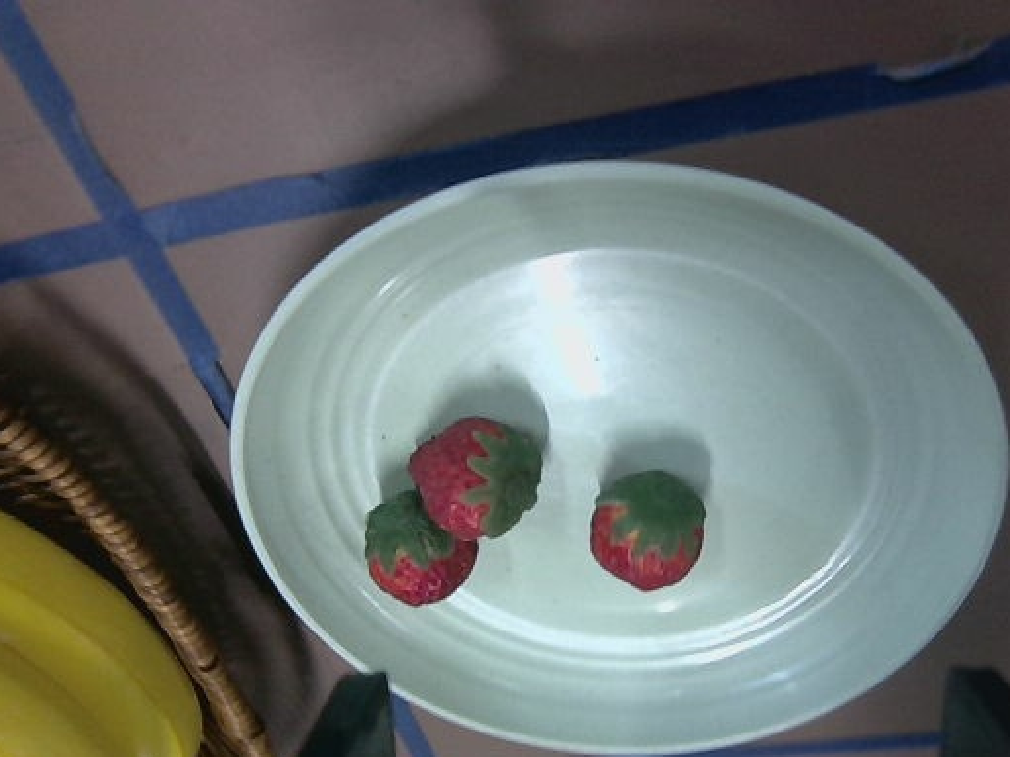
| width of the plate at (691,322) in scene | 18.9 cm. |
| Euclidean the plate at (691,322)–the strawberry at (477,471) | 6.3 cm. |
